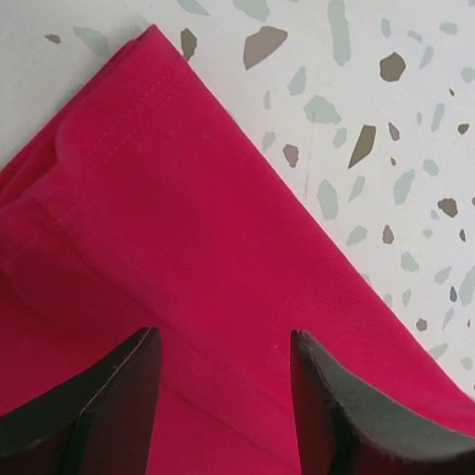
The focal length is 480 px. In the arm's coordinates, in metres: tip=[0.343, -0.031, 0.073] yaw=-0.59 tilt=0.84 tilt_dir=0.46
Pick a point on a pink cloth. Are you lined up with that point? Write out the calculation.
Pink cloth: at (140, 213)
Where the gripper would land if it went straight down: (161, 301)
Error right in the picture ≈ -0.007 m
Error up in the picture ≈ 0.036 m
Picture right, in the arm's axes = (cos(yaw), sin(yaw)) = (cos(-0.59), sin(-0.59)) = (0.831, -0.556)
Picture up, in the arm's axes = (-sin(yaw), cos(yaw)) = (0.556, 0.831)
Move = error right * picture right + error up * picture up = -0.007 * (0.831, -0.556) + 0.036 * (0.556, 0.831) = (0.014, 0.034) m
Goal = tip + move = (0.343, -0.031) + (0.014, 0.034) = (0.357, 0.003) m
Length of the move = sqrt(0.014^2 + 0.034^2) = 0.037 m
Lined up (within 0.02 m)? 0.037 >= 0.02, so no
